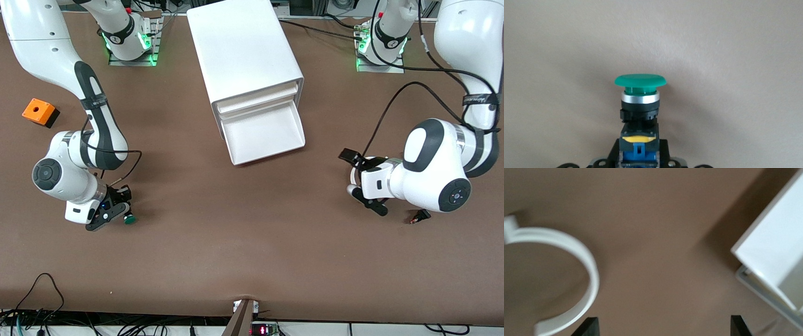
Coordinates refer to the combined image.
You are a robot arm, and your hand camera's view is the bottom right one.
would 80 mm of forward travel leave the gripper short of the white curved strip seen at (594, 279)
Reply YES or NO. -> YES
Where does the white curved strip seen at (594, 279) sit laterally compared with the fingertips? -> 11.8 cm to the left or so.
